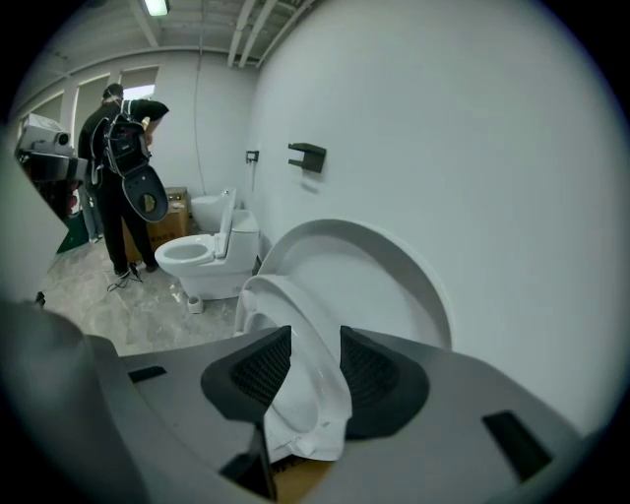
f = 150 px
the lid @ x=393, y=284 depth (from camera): 15.0 centimetres
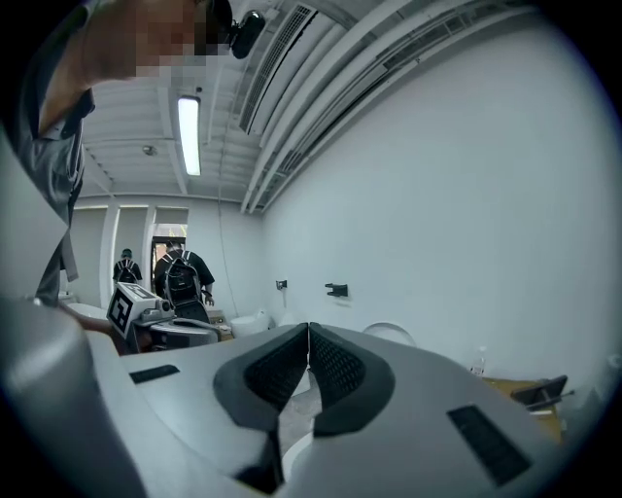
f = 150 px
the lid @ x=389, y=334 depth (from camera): 57.8 centimetres
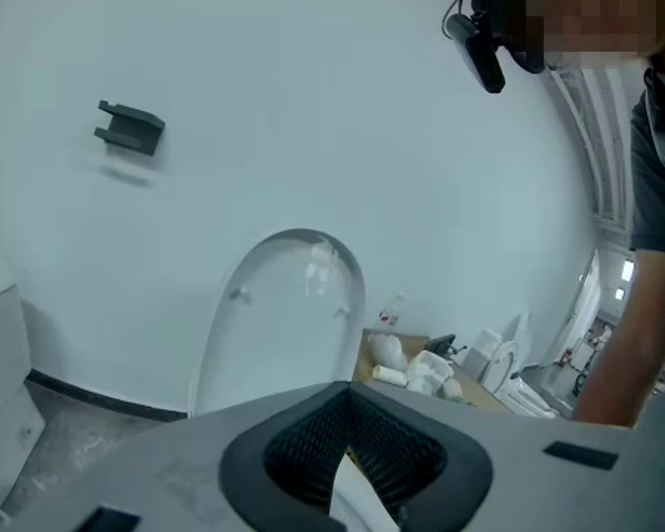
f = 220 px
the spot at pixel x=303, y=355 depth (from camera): 52.5 centimetres
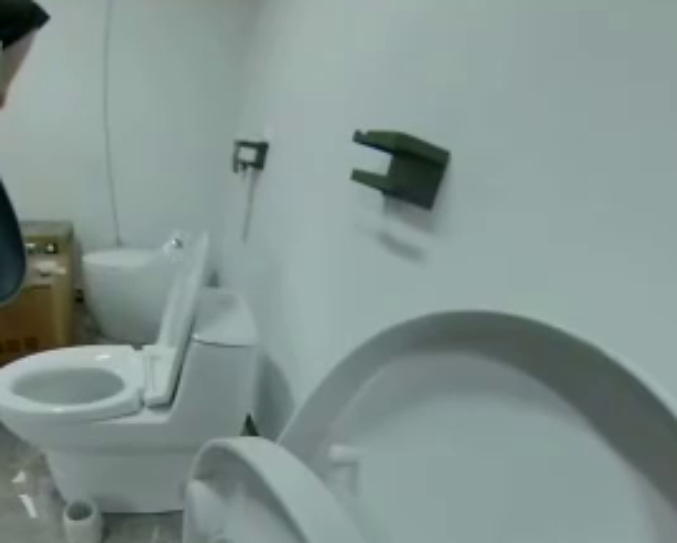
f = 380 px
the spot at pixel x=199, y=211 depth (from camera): 252.6 centimetres
